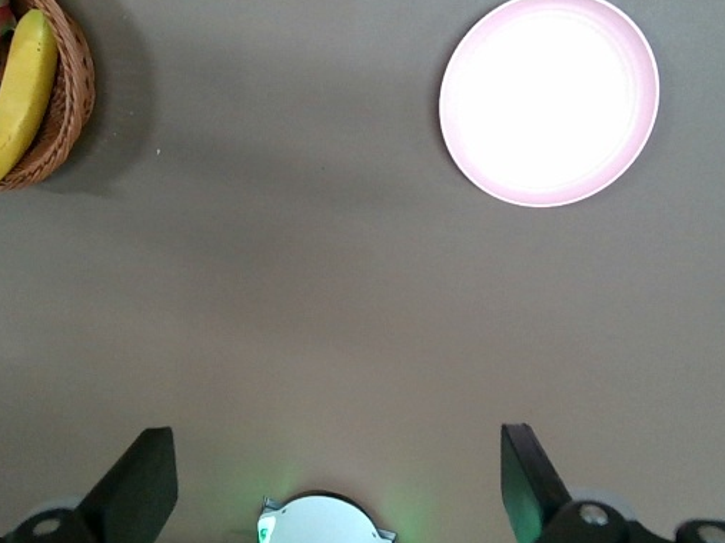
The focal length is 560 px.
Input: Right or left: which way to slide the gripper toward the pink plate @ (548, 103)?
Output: right
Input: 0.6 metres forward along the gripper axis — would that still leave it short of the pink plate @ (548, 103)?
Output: no
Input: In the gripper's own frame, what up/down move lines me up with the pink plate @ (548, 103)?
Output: up by 0.140 metres
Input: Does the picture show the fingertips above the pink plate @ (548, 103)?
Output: no
